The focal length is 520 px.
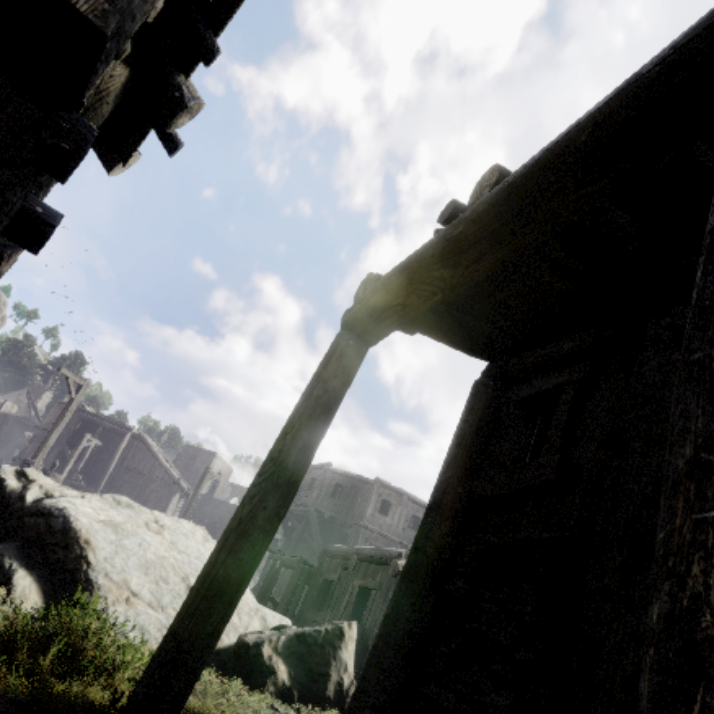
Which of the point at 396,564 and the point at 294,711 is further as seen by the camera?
the point at 396,564

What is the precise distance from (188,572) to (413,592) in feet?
20.6

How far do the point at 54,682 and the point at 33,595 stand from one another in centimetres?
432

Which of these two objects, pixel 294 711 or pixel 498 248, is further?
pixel 294 711

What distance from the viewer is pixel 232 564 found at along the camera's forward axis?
486 centimetres

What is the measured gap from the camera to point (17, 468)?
9884 mm

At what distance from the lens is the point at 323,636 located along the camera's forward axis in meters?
9.07

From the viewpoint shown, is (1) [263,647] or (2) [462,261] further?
(1) [263,647]

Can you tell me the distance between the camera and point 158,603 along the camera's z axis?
29.6 feet

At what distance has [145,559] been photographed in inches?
371

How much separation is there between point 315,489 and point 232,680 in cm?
2435

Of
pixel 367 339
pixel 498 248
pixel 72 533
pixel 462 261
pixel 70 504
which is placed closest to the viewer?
pixel 498 248

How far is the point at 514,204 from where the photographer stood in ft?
12.2

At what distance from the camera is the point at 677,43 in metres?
2.73

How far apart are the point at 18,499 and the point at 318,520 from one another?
26210mm

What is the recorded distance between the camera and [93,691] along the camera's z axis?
4623 millimetres

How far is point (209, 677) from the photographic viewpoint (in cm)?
771

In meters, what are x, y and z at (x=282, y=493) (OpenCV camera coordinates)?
(-0.74, 1.36, 5.21)

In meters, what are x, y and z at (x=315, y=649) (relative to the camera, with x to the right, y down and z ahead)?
(-0.72, 5.05, 8.98)

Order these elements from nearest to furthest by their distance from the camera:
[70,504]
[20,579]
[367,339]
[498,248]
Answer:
[498,248] < [367,339] < [20,579] < [70,504]

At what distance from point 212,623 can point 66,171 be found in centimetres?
394

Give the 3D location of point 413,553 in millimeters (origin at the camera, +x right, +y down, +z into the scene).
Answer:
(620, 2181, 5784)

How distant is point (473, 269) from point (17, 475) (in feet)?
31.5
